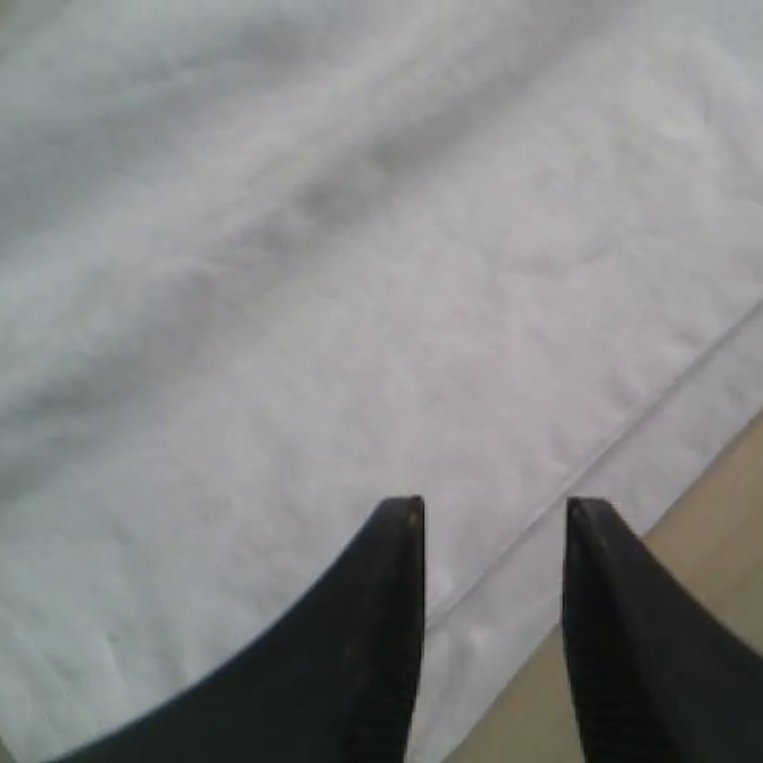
1. How far is it from the fingertips to the hem at (749, 366), in cm? A rough figure will do.
approx. 11cm
